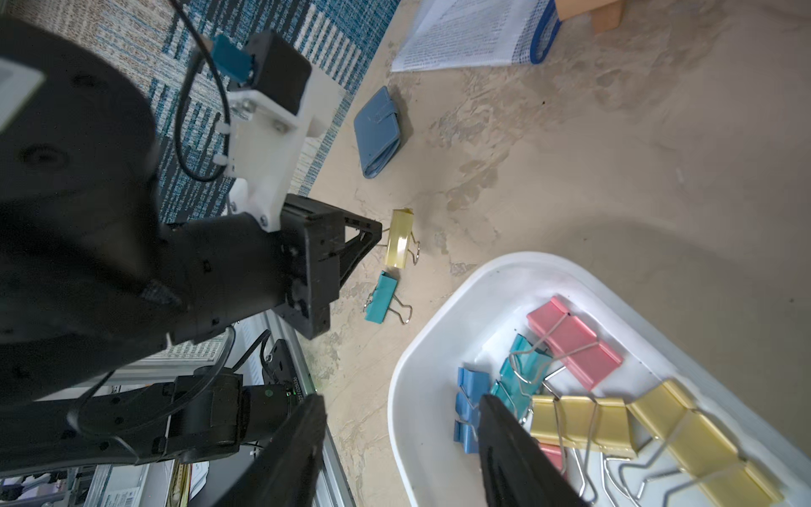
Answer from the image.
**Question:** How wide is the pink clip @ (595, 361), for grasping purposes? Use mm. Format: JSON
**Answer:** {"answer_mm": 27}

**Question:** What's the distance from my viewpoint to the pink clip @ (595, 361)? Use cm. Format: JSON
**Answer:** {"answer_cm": 17}

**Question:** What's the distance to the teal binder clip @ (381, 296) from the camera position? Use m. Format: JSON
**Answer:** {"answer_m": 0.31}

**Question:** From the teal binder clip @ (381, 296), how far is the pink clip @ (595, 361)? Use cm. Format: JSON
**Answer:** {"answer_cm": 20}

